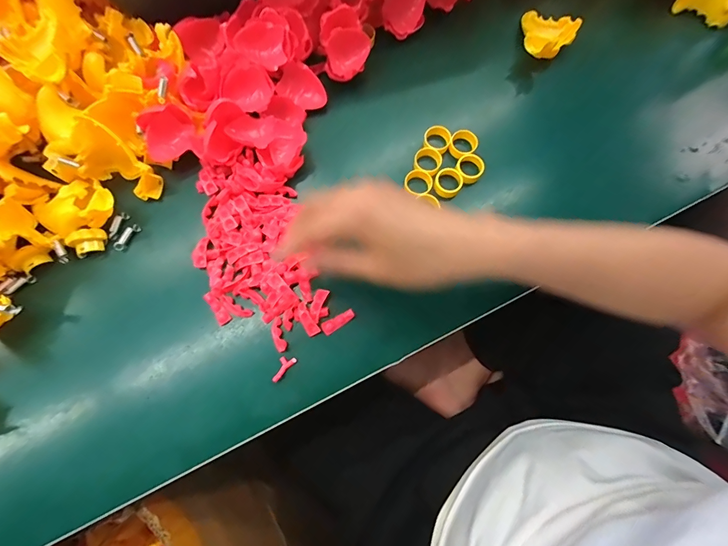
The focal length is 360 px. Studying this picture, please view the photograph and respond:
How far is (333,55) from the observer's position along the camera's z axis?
34.5 cm

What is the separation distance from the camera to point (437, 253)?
0.225m

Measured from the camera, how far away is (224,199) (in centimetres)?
33.0

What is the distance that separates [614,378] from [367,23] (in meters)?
0.513

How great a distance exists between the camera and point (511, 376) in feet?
1.614

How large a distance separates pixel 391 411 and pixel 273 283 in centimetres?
24.4

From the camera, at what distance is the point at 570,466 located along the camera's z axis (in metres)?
0.317

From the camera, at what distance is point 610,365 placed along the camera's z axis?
46.4cm

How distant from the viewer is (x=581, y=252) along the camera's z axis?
254 millimetres

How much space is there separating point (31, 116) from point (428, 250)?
352 millimetres

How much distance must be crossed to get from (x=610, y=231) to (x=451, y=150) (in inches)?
6.12

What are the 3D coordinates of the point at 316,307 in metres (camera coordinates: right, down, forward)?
(-0.041, 0.030, 0.310)

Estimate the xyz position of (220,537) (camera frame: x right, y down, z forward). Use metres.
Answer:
(-0.143, 0.263, 0.359)

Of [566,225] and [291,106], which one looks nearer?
[566,225]

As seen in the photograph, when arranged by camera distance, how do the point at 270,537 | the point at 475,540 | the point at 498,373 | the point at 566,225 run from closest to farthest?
the point at 566,225, the point at 475,540, the point at 270,537, the point at 498,373

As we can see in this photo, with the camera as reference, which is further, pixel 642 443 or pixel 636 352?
pixel 636 352

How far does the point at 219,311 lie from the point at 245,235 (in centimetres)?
6.9

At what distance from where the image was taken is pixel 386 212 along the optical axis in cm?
21.7

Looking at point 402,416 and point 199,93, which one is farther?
point 402,416

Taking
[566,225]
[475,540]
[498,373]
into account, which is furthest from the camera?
[498,373]

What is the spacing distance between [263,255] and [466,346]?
0.996 ft

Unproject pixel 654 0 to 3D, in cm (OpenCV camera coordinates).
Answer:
(31.5, -29.5, 39.0)

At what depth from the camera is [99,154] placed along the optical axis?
316 mm
